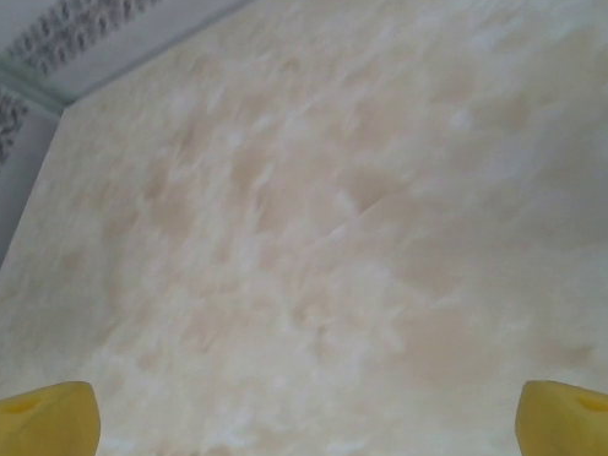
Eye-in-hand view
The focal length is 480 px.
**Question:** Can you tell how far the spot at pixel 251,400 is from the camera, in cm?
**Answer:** ~29.7 cm

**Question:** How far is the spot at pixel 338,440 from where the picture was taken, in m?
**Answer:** ~0.250 m

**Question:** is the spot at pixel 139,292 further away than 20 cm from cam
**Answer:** Yes

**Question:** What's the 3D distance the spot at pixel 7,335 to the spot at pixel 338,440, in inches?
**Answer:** ~19.4 in

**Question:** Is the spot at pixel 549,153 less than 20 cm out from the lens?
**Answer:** No

